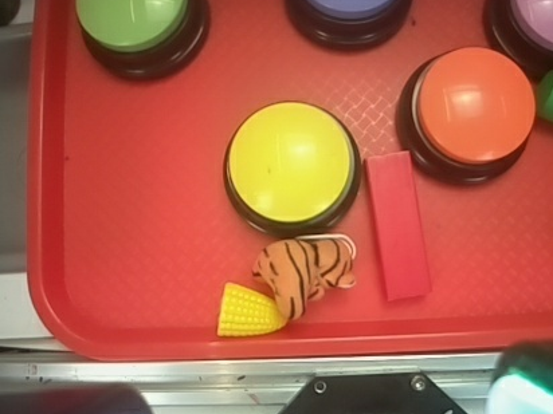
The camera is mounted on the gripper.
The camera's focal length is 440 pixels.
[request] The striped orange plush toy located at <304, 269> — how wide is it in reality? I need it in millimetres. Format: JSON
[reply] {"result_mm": 37}
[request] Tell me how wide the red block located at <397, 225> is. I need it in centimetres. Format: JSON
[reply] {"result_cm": 3.0}
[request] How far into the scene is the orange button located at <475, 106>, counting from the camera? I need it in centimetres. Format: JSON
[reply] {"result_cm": 26.1}
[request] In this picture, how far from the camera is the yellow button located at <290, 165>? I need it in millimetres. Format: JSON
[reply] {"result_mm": 257}
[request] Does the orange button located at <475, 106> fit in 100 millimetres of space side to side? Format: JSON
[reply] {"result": true}
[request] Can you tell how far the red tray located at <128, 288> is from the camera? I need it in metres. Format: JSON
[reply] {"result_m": 0.287}
